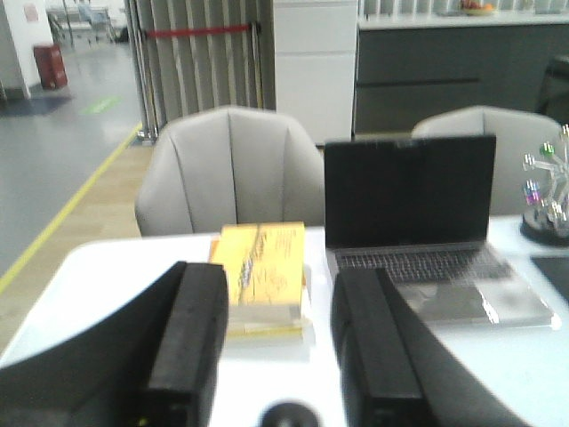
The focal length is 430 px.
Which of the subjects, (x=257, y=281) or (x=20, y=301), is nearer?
(x=257, y=281)

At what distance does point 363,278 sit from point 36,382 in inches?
2.78

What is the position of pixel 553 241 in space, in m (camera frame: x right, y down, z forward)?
(0.486, 0.086, 0.797)

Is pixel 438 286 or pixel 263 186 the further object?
pixel 263 186

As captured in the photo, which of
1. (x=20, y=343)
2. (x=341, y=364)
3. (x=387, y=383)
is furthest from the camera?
(x=20, y=343)

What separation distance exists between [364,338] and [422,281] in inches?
26.09

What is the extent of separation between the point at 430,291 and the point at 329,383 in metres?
0.236

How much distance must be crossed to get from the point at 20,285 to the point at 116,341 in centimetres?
222.2

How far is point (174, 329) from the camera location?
0.294ft

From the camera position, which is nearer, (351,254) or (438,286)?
(438,286)

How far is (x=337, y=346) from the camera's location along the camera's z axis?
0.102m

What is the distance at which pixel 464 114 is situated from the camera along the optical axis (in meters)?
1.076

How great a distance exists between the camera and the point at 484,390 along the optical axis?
7.3 cm

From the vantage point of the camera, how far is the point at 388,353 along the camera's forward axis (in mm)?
82

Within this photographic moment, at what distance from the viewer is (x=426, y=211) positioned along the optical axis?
2.564 feet

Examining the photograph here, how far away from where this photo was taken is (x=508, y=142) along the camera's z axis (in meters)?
1.046

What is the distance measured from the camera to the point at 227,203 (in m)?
1.116

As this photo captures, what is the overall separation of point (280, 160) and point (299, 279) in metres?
0.519

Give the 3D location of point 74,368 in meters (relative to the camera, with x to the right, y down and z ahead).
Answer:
(-0.033, 0.028, 0.070)

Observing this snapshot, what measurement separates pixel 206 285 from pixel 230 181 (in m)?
1.015

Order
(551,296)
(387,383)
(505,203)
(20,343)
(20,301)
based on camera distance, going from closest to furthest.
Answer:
1. (387,383)
2. (20,343)
3. (551,296)
4. (505,203)
5. (20,301)

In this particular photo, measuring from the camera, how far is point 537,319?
2.071 feet

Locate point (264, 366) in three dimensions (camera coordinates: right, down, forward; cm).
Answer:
(-2.7, 22.6, 57.3)
